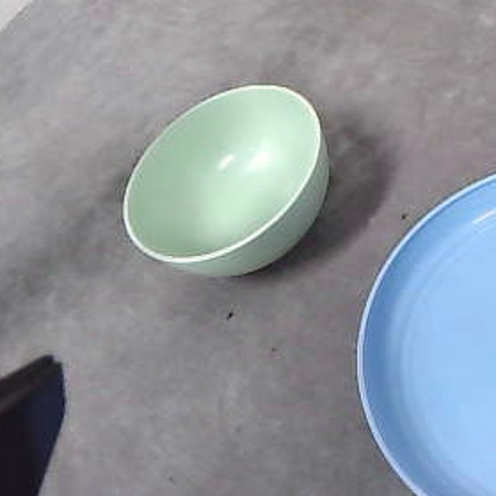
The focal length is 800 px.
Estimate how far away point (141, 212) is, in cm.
51.3
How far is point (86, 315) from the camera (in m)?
0.535
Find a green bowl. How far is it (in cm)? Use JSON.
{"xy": [226, 189], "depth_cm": 54.9}
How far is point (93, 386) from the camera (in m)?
0.495
